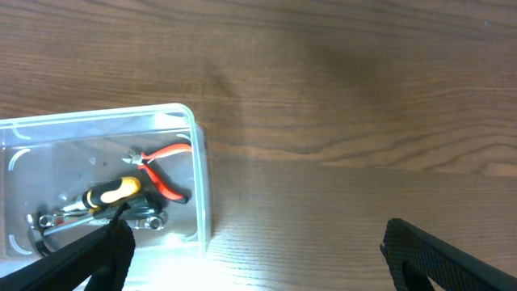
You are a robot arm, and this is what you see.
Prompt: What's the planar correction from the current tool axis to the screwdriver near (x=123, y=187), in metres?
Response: 0.168 metres to the left and 0.113 metres down.

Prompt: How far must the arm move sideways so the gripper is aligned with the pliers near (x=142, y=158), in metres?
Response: 0.160 metres to the left.

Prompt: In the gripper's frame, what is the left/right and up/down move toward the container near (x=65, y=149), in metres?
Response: 0.275 metres to the left and 0.091 metres down.

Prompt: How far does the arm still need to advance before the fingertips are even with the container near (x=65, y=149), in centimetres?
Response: Approx. 26.3 centimetres.

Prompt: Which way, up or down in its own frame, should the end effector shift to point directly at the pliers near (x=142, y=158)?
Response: Down.

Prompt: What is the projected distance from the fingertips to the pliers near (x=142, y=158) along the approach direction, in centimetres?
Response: Approx. 25.1 centimetres.

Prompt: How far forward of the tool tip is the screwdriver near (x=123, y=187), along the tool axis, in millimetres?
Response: Approx. 202 millimetres.

